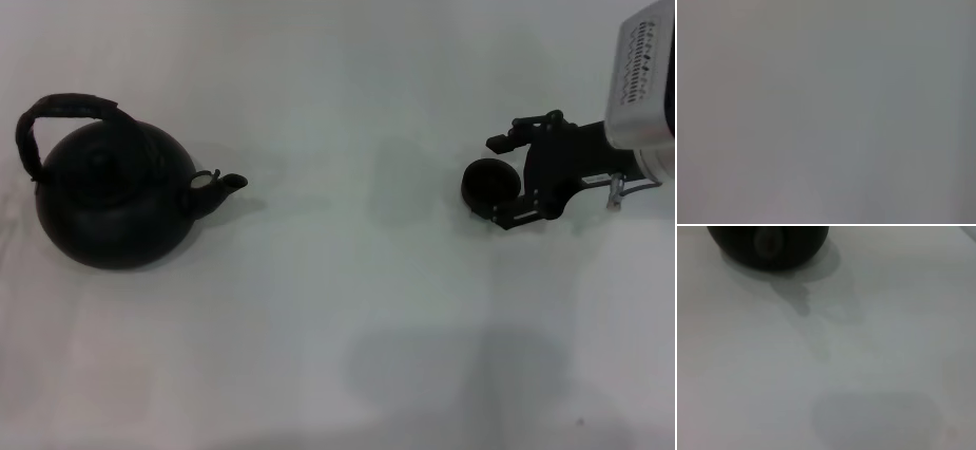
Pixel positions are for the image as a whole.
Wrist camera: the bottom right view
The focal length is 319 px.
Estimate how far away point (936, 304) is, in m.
0.335
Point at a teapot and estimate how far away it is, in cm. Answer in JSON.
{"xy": [767, 244], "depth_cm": 27.3}
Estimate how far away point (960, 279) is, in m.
0.373
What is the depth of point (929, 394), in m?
0.256
